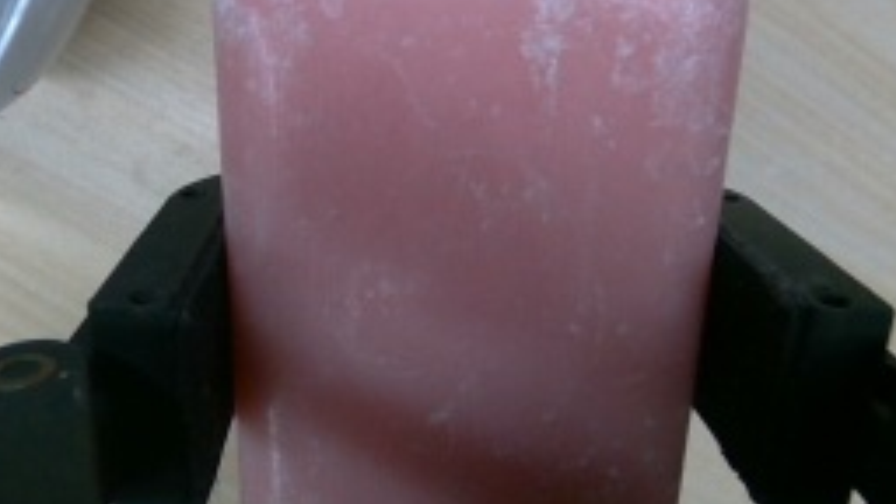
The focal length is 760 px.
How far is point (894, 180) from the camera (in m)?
0.185
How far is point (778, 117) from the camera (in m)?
0.182
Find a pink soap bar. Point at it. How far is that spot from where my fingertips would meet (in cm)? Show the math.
Where the fingertips would meet: at (447, 225), depth ≈ 11.2 cm
Pink soap bar: at (477, 68), depth ≈ 6.9 cm
Ahead = object depth − fingertip depth = 6.9 − 11.2 = -4.3 cm
Right of the fingertips ≈ -0.1 cm
Down from the fingertips ≈ -1.7 cm
Straight-line distance = √(ahead² + right² + down²) = √((-4.3)² + (-0.1)² + (-1.7)²) = 4.6 cm
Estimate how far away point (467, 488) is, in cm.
8.1
